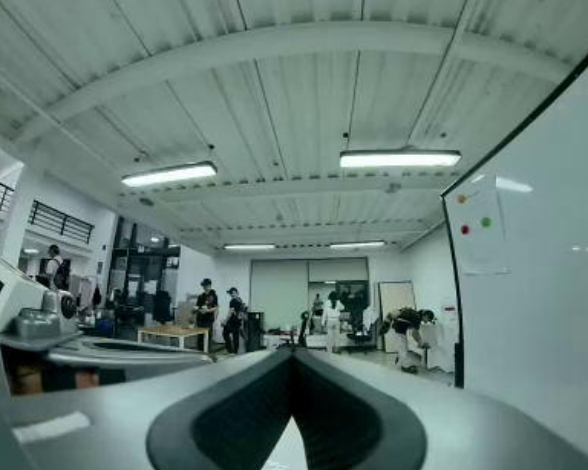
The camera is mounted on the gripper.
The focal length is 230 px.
**Question:** Please tell me whether the surface at (418, 138) or the surface at (296, 65) is farther from the camera.
**Answer:** It's the surface at (418, 138).

**Question:** Which has more distance from the camera: the surface at (348, 372) or the surface at (221, 170)?
**Answer:** Looks like the surface at (221, 170).

**Question:** Is distance camera to the surface at (121, 163) smaller than 5 feet? Reply YES or NO.
**Answer:** NO

**Question:** Tell me the distance from the viewpoint to the surface at (495, 88). Answer in feet.
**Answer:** It's 4.6 feet away.

